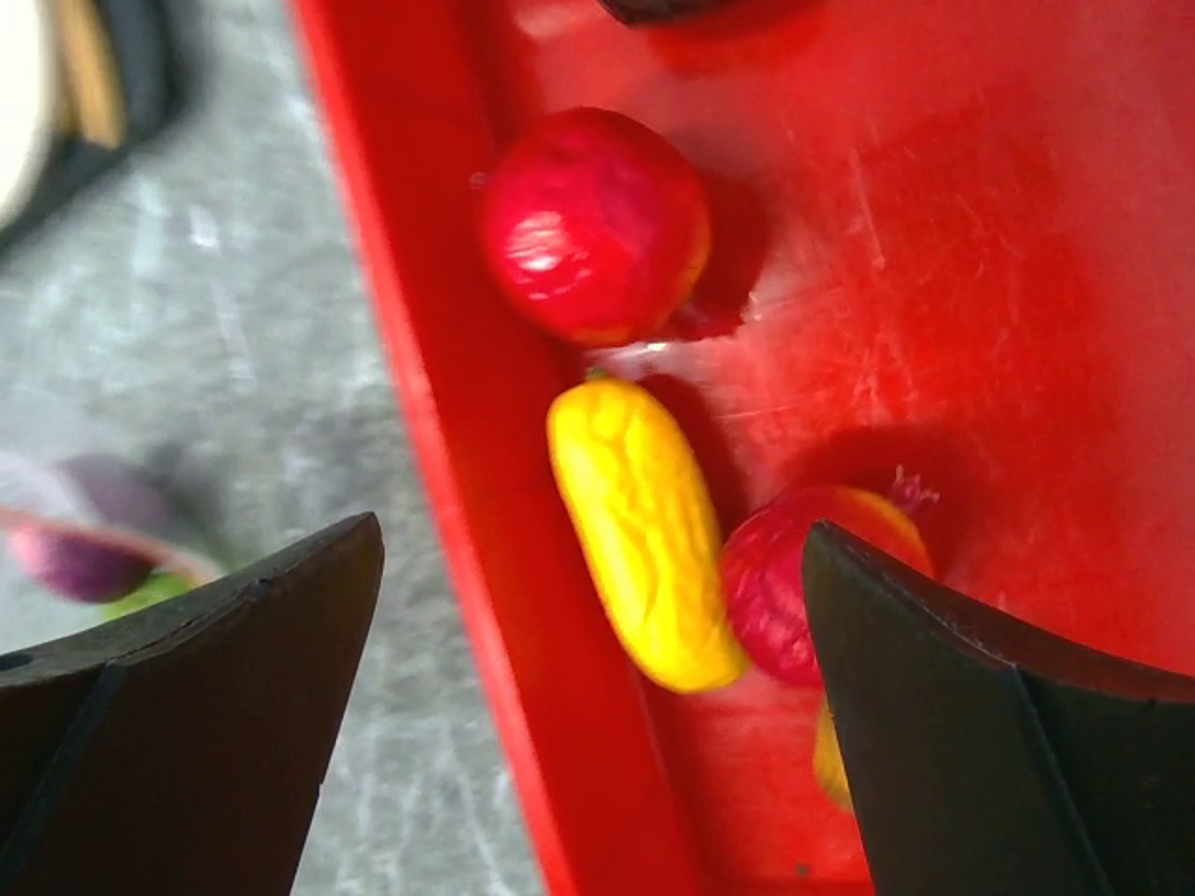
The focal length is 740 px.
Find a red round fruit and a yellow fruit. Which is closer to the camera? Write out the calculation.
Red round fruit: at (594, 215), depth ~ 21.1 cm
Yellow fruit: at (628, 475), depth ~ 25.0 cm
Compare the depths: 21.1 < 25.0
Closer: red round fruit
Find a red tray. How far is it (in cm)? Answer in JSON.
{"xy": [953, 182], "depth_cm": 23.6}
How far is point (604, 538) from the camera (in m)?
0.252
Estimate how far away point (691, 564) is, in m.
0.254
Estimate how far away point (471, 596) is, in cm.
24.6
